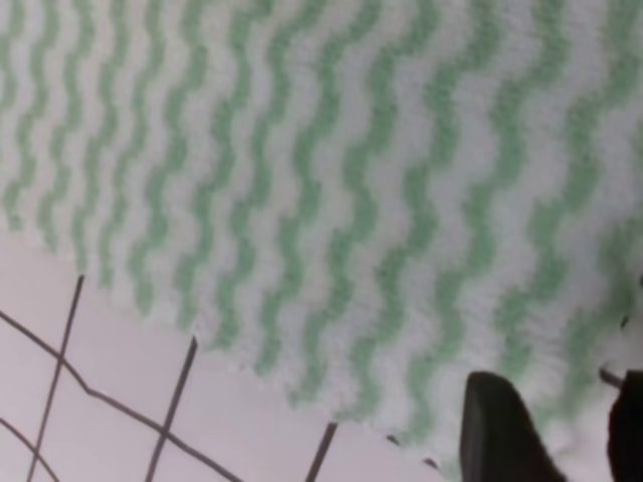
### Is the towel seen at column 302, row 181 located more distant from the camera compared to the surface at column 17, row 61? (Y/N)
N

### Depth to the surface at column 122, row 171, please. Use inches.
6.7 in

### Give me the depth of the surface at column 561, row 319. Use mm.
125 mm

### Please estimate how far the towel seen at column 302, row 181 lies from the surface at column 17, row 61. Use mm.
103 mm

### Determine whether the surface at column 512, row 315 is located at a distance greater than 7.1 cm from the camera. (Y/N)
Y

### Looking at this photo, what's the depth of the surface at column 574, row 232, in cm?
12.2 cm

